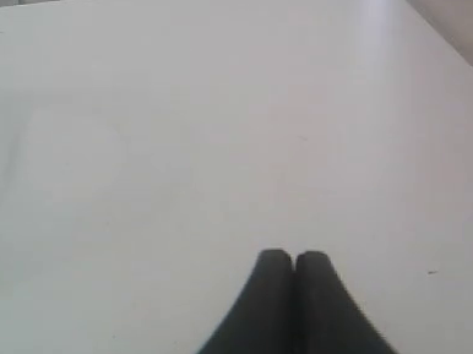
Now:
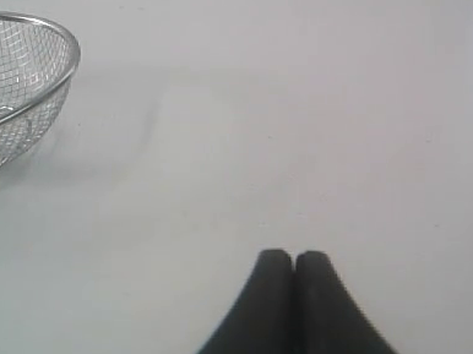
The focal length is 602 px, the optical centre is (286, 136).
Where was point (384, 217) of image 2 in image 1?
[264, 217]
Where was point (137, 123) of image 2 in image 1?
[2, 151]
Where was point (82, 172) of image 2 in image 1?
out of view
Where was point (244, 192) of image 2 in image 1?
[122, 211]
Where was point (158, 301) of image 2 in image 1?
[33, 337]
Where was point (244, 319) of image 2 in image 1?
on the gripper
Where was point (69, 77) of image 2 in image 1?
out of view
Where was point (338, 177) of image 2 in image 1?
[218, 182]
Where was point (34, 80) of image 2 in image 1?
out of view
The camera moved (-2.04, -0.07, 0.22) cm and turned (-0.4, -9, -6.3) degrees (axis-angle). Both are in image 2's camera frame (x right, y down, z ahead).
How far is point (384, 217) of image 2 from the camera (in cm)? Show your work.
In image 1: (264, 217)
Lens distortion: small
Corrected for the turn = (264, 217) rotated by (0.4, 9, 6.3) degrees = (350, 215)
Parallax in x = 350 - 384 = -34 px
Pixels from centre = 350 - 286 = 64 px
Depth = (focal length · move right - pixels from centre · move ahead) / parallax = (602 · (-2.04) - 64 · 0.22) / (-34) = (-1228.08 - 14.08) / (-34) = -1242.16 / (-34) = 36.5 cm
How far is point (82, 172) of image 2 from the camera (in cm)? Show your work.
In image 1: out of view, so can't triangulate
Depth ≈ 42.3 cm
